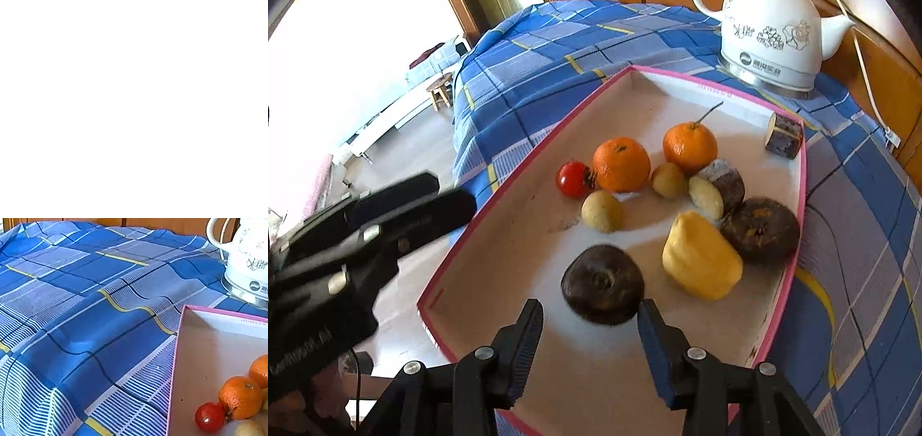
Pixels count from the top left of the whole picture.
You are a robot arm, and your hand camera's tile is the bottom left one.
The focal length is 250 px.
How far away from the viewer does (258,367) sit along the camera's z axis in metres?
0.219

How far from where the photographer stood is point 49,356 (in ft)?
0.891

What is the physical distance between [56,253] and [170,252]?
27.8cm

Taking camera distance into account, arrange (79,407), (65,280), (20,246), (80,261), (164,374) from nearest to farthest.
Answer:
(79,407)
(164,374)
(65,280)
(80,261)
(20,246)

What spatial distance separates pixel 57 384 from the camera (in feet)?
0.722

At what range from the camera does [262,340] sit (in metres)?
0.295

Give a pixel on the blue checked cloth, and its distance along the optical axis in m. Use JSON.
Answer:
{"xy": [55, 324], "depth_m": 0.306}

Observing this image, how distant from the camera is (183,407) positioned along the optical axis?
211 millimetres

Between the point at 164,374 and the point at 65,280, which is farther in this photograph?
the point at 65,280

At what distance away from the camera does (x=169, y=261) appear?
465 millimetres

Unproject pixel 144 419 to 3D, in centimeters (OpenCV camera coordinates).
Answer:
(0.8, 7.8, 20.3)

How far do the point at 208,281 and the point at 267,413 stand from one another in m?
0.291

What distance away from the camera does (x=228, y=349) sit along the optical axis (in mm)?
281

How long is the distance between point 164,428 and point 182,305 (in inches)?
8.30

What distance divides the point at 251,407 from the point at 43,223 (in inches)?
31.59

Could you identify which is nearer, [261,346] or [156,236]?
[261,346]

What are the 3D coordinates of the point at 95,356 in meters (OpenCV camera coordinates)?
(-0.039, 0.028, 0.246)

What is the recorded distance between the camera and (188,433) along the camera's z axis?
19.0 cm
